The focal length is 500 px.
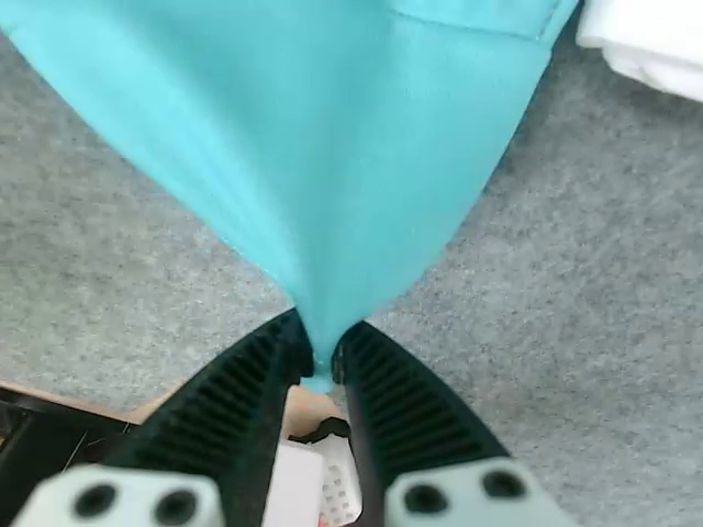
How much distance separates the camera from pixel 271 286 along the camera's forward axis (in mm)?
204

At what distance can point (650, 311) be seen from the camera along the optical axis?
0.194 m

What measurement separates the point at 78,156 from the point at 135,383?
0.389 ft

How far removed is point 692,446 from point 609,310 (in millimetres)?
101

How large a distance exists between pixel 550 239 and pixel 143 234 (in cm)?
15.4

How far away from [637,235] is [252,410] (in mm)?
149

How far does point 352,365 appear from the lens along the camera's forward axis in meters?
0.114

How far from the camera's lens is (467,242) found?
7.25 inches

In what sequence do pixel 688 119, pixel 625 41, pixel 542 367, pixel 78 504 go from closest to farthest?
pixel 78 504, pixel 625 41, pixel 688 119, pixel 542 367

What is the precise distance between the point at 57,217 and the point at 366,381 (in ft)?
0.497

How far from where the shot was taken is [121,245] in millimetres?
199

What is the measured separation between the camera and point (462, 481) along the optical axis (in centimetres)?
7.6

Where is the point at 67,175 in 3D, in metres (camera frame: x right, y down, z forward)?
(-0.102, -0.030, 0.183)

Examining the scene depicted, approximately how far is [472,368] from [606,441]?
0.267 feet

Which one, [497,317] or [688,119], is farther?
[497,317]

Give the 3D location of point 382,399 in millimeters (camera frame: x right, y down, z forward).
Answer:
(8, 29, 101)

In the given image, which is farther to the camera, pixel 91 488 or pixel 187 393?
pixel 187 393

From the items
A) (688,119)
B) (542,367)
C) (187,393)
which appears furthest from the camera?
(542,367)

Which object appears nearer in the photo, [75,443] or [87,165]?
[87,165]

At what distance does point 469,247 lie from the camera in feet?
0.609

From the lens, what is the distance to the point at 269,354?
0.375 ft

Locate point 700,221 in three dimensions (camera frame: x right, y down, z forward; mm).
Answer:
(122, -12, 171)

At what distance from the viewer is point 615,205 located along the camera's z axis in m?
0.171
